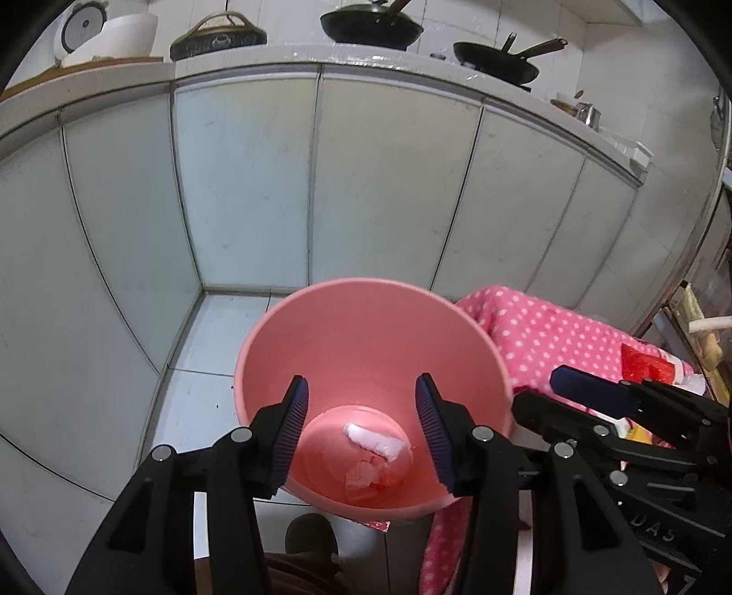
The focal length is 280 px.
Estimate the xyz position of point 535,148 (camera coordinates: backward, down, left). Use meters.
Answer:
(-0.574, -0.443, -0.471)

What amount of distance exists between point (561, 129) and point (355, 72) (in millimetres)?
574

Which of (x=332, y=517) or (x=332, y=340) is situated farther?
(x=332, y=517)

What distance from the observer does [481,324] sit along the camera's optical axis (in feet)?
0.972

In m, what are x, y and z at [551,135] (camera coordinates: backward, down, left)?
(-0.537, -0.485, -0.521)

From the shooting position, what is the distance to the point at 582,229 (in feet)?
2.465

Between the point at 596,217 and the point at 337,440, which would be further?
the point at 596,217

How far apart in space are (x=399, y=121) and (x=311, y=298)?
530 millimetres

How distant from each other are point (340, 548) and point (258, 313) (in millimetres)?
709

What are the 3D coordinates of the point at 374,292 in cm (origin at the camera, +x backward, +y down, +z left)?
(-29.0, -1.9, -1.1)

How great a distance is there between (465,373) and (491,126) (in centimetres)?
63.7

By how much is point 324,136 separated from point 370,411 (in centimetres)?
59.1

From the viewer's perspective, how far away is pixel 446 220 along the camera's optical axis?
29.19 inches

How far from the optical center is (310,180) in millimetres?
644

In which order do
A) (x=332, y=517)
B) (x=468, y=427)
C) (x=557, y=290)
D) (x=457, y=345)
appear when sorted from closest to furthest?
(x=468, y=427) → (x=457, y=345) → (x=332, y=517) → (x=557, y=290)

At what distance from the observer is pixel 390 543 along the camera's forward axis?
459 mm

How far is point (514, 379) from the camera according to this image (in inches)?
8.54

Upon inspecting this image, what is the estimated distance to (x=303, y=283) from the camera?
877 mm

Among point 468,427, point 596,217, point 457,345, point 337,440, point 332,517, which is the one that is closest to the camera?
point 468,427

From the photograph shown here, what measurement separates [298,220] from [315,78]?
15.01 inches

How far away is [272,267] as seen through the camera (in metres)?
0.826

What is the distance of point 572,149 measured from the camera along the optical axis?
21.89 inches
